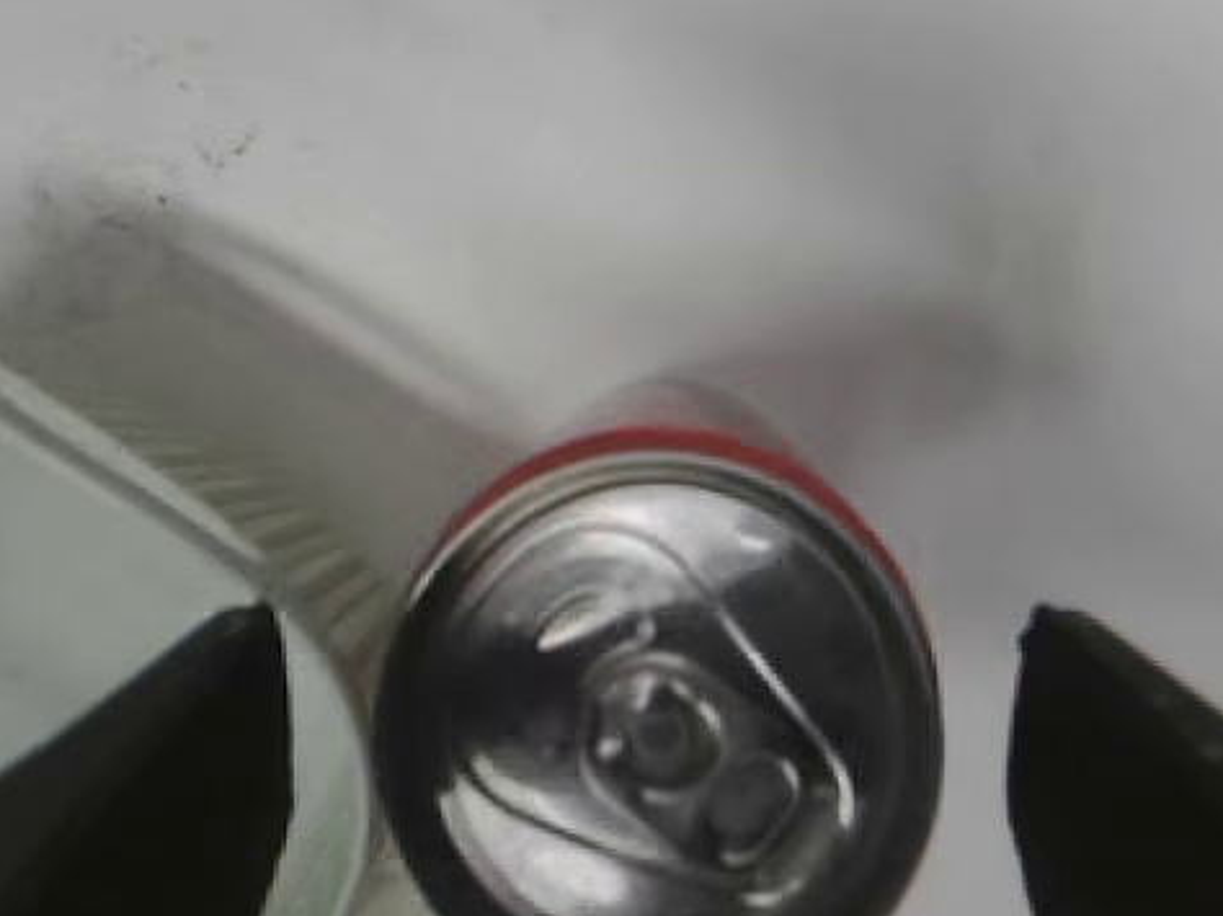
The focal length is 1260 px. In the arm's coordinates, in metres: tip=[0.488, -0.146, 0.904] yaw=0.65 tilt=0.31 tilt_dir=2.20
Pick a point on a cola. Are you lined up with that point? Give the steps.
Cola: pixel (656, 767)
Where the gripper would land: (647, 712)
Error right in the picture: about 0.000 m
Error up in the picture: about -0.001 m
Picture right, in the arm's axes = (cos(yaw), sin(yaw)) = (cos(0.65), sin(0.65)) = (0.796, 0.605)
Picture up, in the arm's axes = (-sin(yaw), cos(yaw)) = (-0.605, 0.796)
Move = error right * picture right + error up * picture up = 0.000 * (0.796, 0.605) + (-0.001) * (-0.605, 0.796) = (0.001, -0.001) m
Target = tip + move = (0.488, -0.146) + (0.001, -0.001) = (0.489, -0.147) m
Length of the move = sqrt(0.001^2 + (-0.001)^2) = 0.001 m
Lined up (within 0.02 m)? 0.001 < 0.02, so yes
